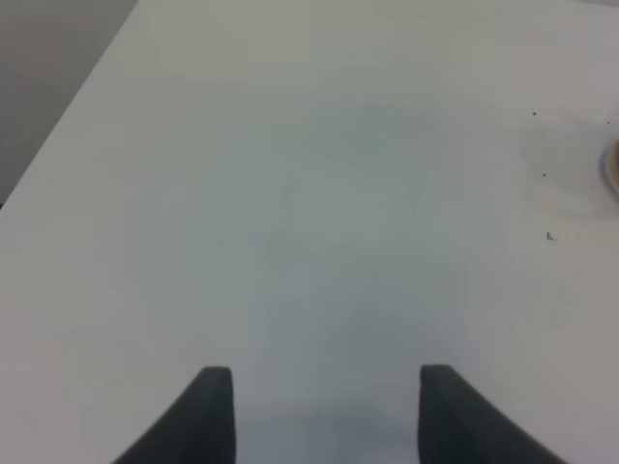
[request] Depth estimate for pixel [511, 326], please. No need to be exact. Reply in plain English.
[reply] Pixel [511, 326] sits about 410 millimeters away.
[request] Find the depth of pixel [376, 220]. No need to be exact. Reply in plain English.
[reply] It's 458 millimeters away.
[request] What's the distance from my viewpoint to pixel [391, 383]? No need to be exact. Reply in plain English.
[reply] It's roughly 388 millimeters from the lens.
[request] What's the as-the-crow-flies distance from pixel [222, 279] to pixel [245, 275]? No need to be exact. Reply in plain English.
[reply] Roughly 16 millimeters in a straight line.
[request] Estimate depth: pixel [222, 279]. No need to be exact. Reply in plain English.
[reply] Estimated at 430 millimeters.
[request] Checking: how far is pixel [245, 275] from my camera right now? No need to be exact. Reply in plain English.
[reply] Estimated at 432 millimeters.
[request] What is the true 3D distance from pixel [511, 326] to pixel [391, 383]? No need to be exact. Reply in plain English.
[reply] Best guess: 95 millimeters.
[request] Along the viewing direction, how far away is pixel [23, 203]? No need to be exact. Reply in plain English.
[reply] Looks like 468 millimeters.
